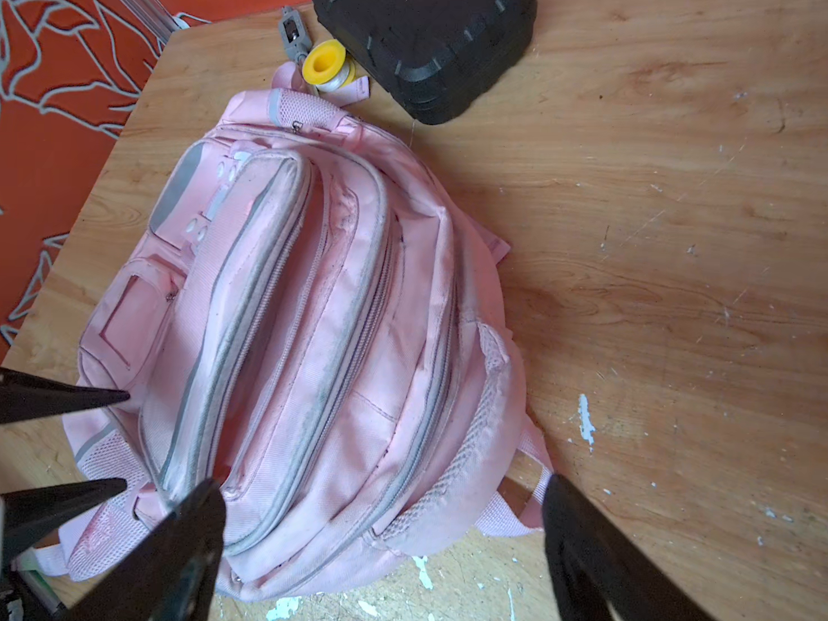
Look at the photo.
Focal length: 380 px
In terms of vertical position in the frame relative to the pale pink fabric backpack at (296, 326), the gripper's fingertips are further down.
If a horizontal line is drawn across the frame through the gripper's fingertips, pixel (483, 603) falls below it.
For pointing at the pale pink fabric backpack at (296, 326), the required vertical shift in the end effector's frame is down.
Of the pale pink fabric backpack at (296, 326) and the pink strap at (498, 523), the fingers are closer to the pale pink fabric backpack.
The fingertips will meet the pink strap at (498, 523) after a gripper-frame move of 7.2 cm right, 14.2 cm down and 8.1 cm forward.
